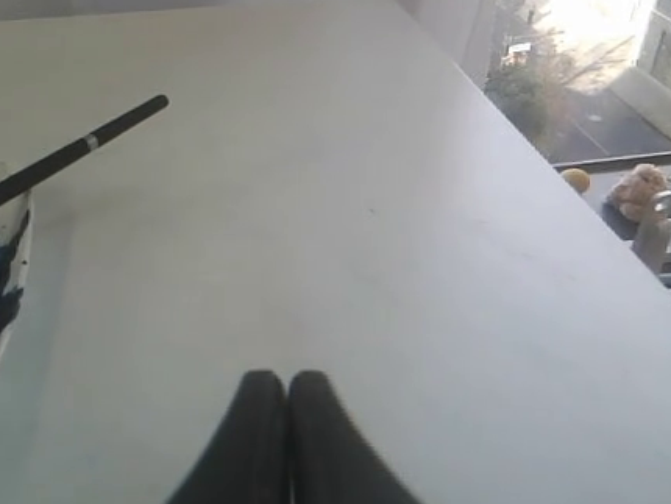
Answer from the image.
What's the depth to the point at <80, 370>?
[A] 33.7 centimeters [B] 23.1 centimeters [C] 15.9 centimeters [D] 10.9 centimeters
[A] 33.7 centimeters

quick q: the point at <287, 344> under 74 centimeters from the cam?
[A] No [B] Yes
[B] Yes

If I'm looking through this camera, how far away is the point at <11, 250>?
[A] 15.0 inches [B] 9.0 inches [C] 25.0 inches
[A] 15.0 inches

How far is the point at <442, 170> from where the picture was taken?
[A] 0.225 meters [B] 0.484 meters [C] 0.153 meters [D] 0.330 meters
[B] 0.484 meters

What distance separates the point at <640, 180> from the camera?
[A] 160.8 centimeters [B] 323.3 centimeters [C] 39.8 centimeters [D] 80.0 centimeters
[A] 160.8 centimeters

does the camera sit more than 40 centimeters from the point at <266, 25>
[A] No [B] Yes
[B] Yes

